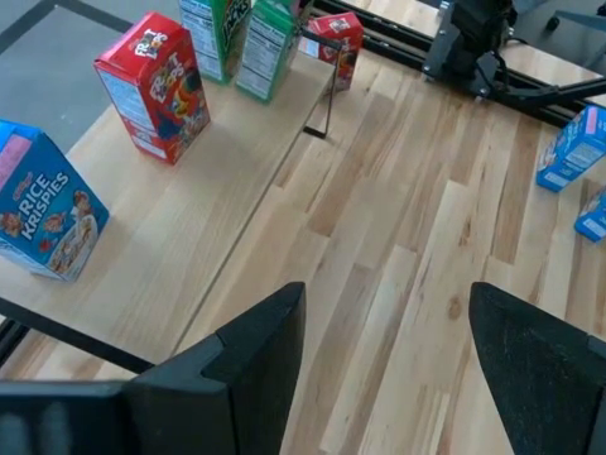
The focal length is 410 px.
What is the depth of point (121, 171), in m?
0.410
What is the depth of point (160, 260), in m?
0.380
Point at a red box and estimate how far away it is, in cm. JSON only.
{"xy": [147, 70], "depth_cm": 32.3}
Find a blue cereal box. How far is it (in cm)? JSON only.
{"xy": [27, 206], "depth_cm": 28.6}
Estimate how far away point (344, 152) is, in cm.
64.4
